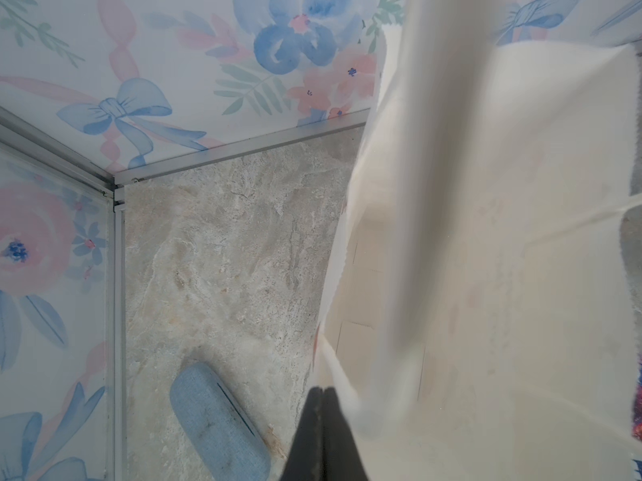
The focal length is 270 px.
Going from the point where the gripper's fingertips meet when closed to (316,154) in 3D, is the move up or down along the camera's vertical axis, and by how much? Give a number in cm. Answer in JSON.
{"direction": "up", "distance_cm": 17.8}

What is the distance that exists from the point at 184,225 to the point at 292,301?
0.671ft

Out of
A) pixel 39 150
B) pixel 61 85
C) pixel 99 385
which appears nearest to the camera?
pixel 61 85

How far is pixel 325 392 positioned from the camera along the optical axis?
0.08m

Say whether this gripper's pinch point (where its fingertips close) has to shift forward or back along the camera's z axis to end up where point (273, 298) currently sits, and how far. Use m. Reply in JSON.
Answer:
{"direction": "forward", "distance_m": 0.283}

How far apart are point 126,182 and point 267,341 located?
359 mm

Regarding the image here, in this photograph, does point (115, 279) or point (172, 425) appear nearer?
point (172, 425)

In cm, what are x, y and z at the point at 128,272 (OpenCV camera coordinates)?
(-29.2, 4.6, 41.5)

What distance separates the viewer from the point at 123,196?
46.6 cm

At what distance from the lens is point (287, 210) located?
1.336 ft

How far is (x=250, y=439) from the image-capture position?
1.022 feet

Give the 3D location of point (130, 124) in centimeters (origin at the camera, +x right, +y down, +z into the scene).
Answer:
(-27.5, -15.7, 39.8)

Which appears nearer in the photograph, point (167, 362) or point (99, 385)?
point (167, 362)

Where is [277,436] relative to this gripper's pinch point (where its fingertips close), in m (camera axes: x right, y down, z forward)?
(-0.056, 0.178, 0.240)

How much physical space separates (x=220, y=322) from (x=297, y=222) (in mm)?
170

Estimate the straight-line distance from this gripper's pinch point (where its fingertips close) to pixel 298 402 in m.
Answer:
0.29

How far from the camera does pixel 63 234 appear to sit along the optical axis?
16.29 inches

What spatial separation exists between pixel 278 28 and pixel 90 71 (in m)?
0.22

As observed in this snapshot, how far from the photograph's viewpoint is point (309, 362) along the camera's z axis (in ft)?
1.15

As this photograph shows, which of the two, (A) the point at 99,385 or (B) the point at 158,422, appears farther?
(A) the point at 99,385

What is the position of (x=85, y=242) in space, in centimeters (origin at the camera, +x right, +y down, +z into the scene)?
(-38.3, 0.3, 44.7)

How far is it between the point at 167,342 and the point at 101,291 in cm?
17.4

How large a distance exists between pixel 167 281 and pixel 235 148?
219mm

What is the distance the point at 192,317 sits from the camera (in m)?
0.39

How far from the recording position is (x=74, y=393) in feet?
1.24

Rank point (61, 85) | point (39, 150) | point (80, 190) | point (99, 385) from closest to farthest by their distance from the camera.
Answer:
point (61, 85), point (39, 150), point (99, 385), point (80, 190)

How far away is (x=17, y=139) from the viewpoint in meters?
0.36
